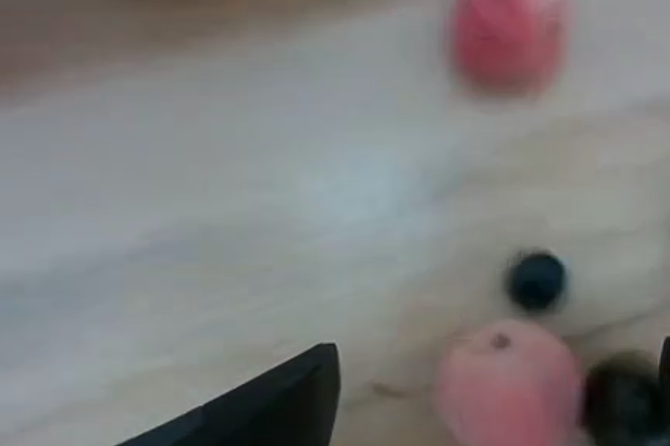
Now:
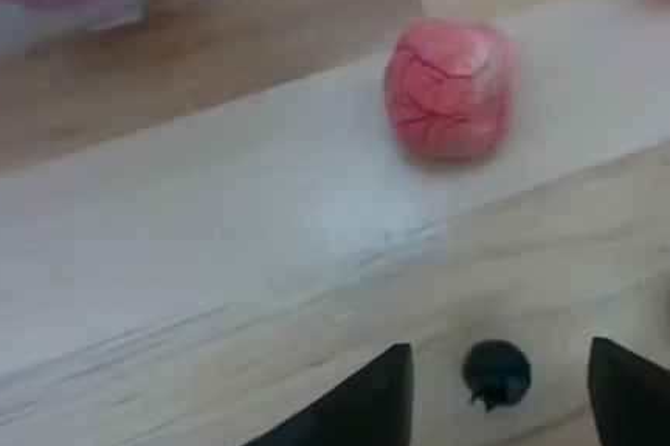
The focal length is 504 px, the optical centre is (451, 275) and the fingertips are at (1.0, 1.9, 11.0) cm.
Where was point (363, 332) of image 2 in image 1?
[408, 243]
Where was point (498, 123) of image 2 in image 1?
[548, 54]
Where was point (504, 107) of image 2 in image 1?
[555, 40]
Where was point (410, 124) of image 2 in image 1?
[475, 44]
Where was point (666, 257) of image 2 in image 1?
out of view
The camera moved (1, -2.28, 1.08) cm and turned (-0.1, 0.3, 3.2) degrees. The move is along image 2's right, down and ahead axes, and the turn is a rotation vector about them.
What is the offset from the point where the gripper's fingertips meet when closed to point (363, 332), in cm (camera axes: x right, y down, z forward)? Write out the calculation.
Match in image 1: (408, 243)
Lens distortion: small
With the camera's turn undone = (408, 243) rotated by (0.1, -0.3, -3.2) degrees = (404, 245)
Parallax in y = 245 - 332 = -87 px
Pixels from centre = 245 - 275 = -30 px
Depth = (focal length * move down - pixels from centre * move ahead) / parallax = (504 * (-2.28) - (-30) * 1.08) / (-87) = (-1149.12 - (-32.4)) / (-87) = -1116.72 / (-87) = 12.8 cm
Right of the camera = (x - centre x) * depth / focal length = (363 - 451) * 12.8 / 504 = -2.2 cm
Down from the camera = (y - centre y) * depth / focal length = (332 - 275) * 12.8 / 504 = 1.4 cm
From the fingertips = (right, down, depth) - fingertips = (-2.2, 1.4, 12.8) - (1.0, 1.9, 11.0) = (-3.2, -0.5, 1.8) cm
Is that point where the fingertips would close? no
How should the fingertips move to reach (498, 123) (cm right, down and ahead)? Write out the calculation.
Match in image 1: (548, 54)
Lens distortion: small
With the camera's turn undone = (548, 54) rotated by (0.1, -0.3, -3.2) degrees = (533, 48)
Parallax in y = 48 - 123 = -75 px
Pixels from centre = 48 - 275 = -227 px
Depth = (focal length * move down - pixels from centre * move ahead) / parallax = (504 * (-2.28) - (-227) * 1.08) / (-75) = (-1149.12 - (-245.16)) / (-75) = -903.96 / (-75) = 12.1 cm
Right of the camera = (x - centre x) * depth / focal length = (498 - 451) * 12.1 / 504 = 1.1 cm
Down from the camera = (y - centre y) * depth / focal length = (123 - 275) * 12.1 / 504 = -3.6 cm
From the fingertips = (right, down, depth) - fingertips = (1.1, -3.6, 12.1) - (1.0, 1.9, 11.0) = (0.1, -5.5, 1.1) cm
Is that point where the fingertips would close? no
